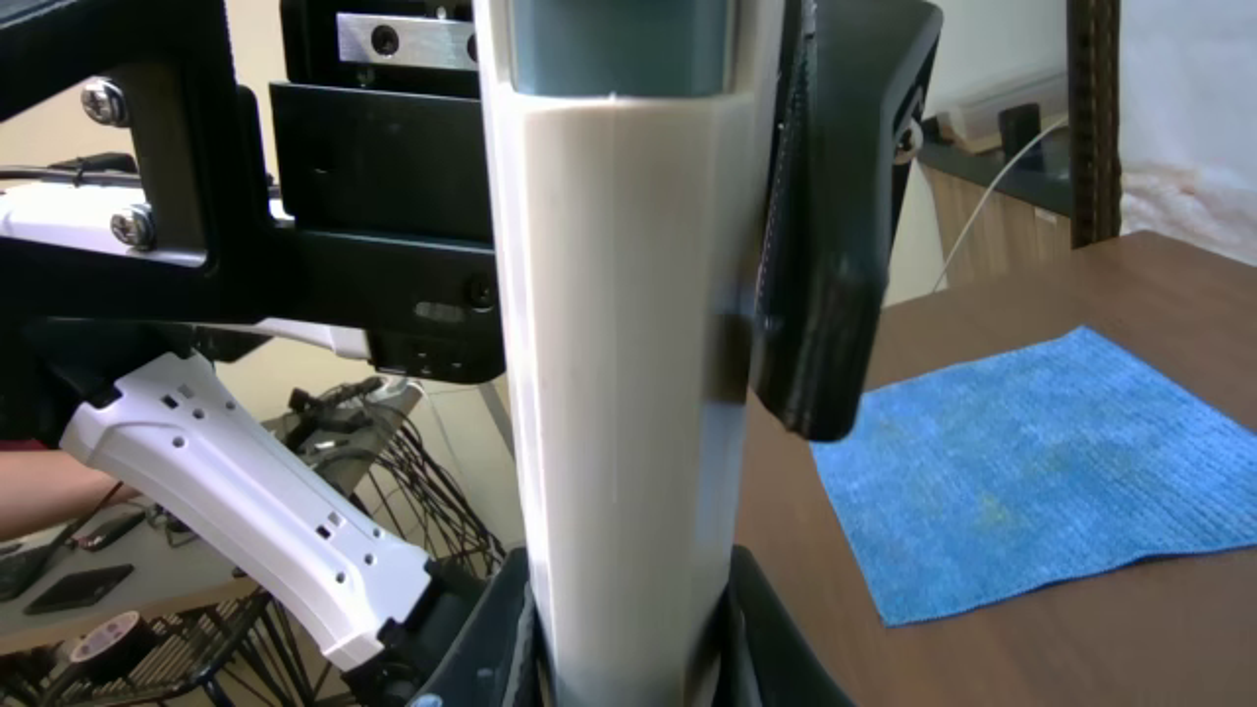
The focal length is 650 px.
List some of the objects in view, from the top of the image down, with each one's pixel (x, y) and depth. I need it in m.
- blue cloth: [955, 489]; 0.531 m
- black smartphone: [85, 588]; 1.129 m
- roll of tape: [110, 651]; 0.990 m

